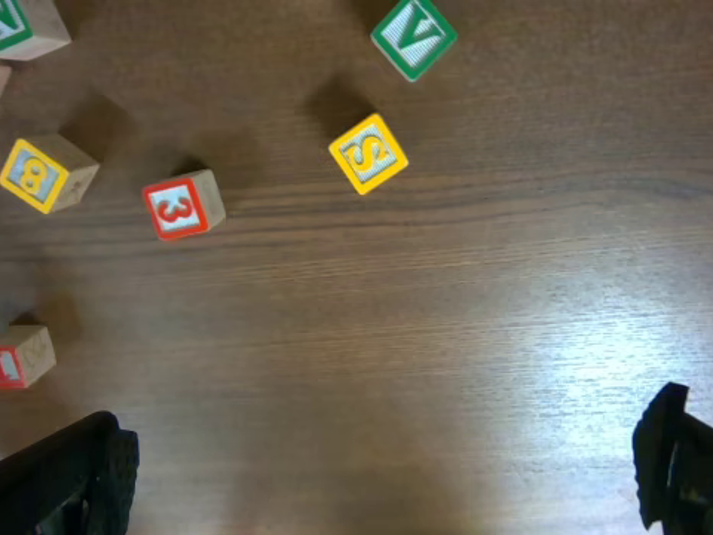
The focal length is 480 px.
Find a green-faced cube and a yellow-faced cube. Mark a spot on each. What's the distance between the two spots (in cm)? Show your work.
Green-faced cube: pixel (17, 27), depth ~ 23.1 cm
Yellow-faced cube: pixel (367, 150), depth ~ 24.4 cm
Gap in the image plane ~ 17.9 cm
Depth gap = 24.4 - 23.1 = 1.3 cm
Total distance = sqrt(gap in the image plane**2 + depth gap**2) = sqrt(17.9**2 + 1.3**2) = 17.9 cm
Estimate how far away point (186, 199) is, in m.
0.258
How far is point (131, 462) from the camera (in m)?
0.093
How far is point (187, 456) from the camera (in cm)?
35.9
